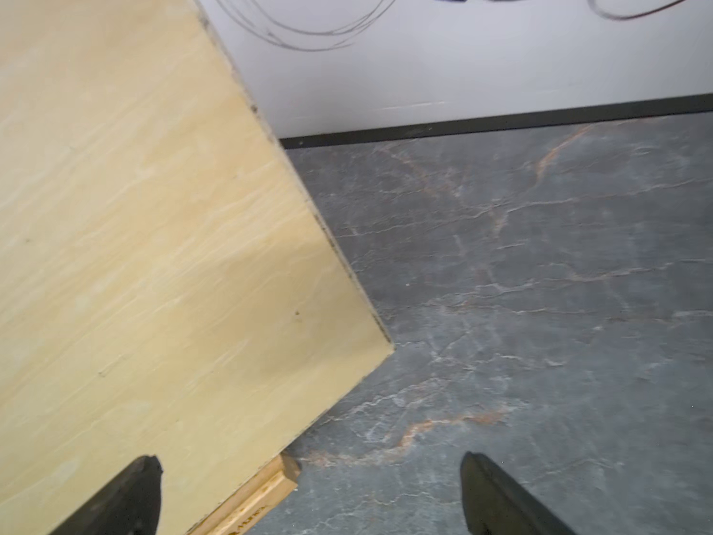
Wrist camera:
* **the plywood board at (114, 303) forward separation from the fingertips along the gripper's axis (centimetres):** 6.4
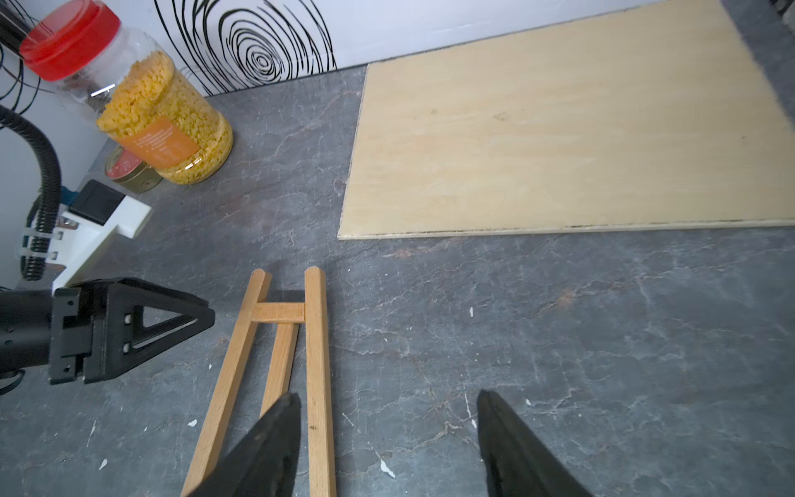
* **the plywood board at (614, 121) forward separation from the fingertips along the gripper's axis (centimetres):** 27.1
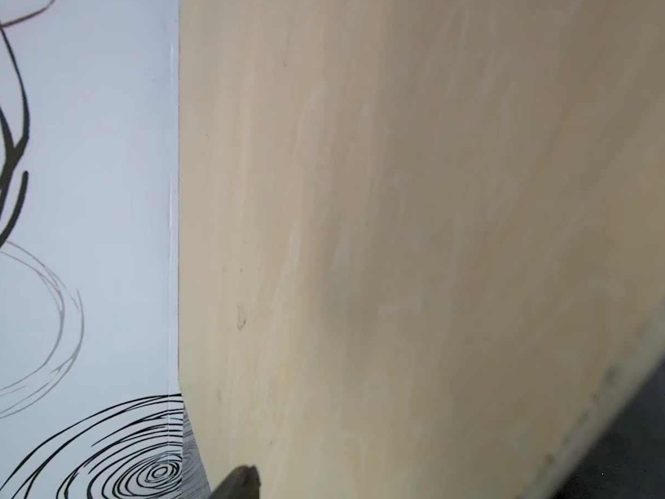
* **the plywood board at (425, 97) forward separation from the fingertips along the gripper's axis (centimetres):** 4.4
